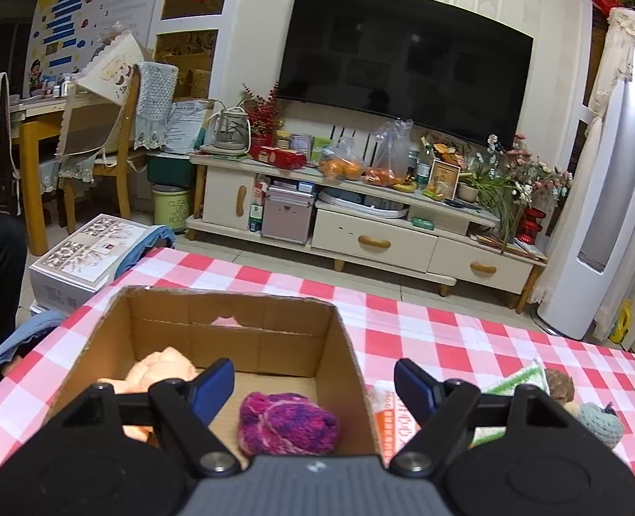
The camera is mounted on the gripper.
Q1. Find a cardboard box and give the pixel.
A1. (345, 353)

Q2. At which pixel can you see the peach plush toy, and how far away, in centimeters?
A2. (162, 366), 23.4cm

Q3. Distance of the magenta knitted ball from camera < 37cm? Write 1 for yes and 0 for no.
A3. 1

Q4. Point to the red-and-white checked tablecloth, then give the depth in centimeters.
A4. (451, 331), 46.8cm

